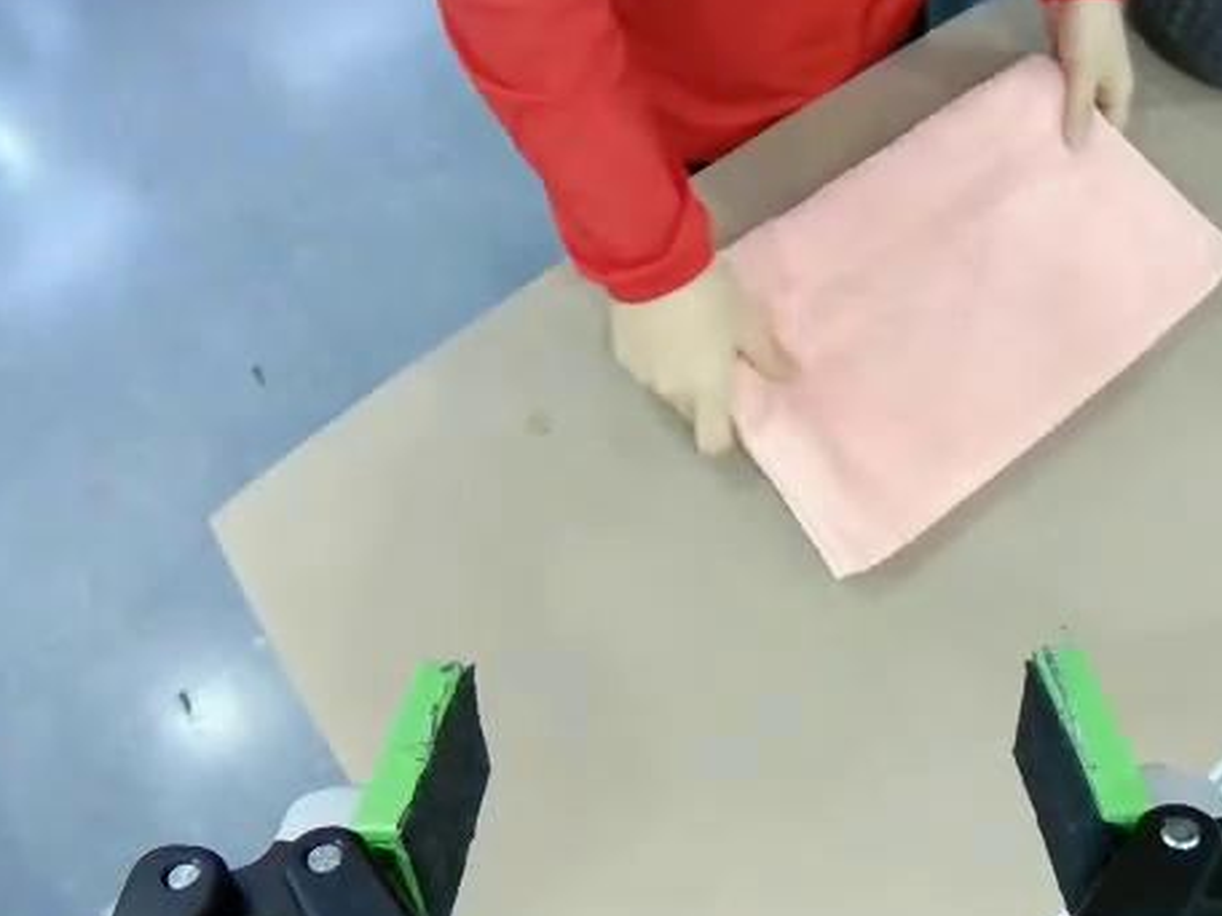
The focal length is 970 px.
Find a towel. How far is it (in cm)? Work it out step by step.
Location: (974, 301)
Opposite edges: (847, 172), (1049, 429)
Size in pixels = sqrt((1049 - 847)^2 + (429 - 172)^2) = 327 px
True size ≈ 24.7 cm
Distance = focal length * true size / size in pixels = 970 * 24.7 / 327 = 73.3 cm
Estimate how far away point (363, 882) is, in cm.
9.2
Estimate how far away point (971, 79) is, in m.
0.803
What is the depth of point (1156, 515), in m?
0.667
